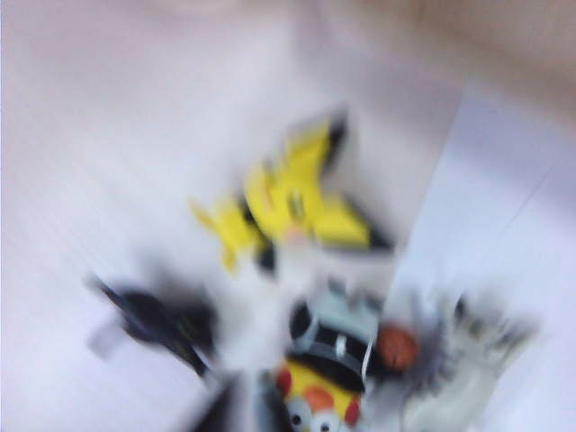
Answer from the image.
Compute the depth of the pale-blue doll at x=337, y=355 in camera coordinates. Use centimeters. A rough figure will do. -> 14 cm
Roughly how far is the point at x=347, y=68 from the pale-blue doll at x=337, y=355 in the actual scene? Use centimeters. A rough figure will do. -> 12 cm
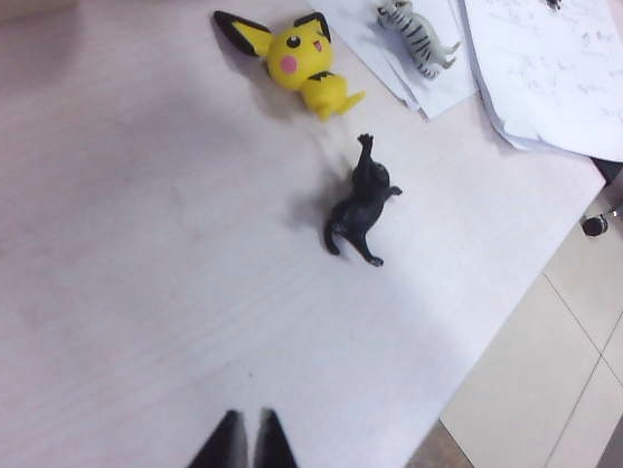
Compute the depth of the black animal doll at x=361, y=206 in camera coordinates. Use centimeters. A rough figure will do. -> 24 cm
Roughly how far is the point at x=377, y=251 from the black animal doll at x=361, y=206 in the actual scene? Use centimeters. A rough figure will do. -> 3 cm
